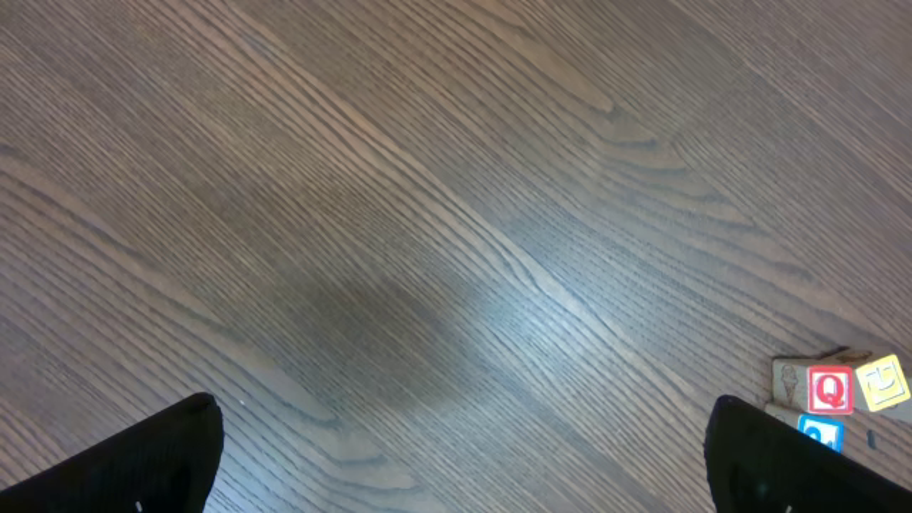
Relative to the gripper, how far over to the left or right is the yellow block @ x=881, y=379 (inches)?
Right: 10.8 inches.
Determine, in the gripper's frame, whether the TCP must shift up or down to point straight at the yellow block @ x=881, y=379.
Down.
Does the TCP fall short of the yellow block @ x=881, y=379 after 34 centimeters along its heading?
Nope.
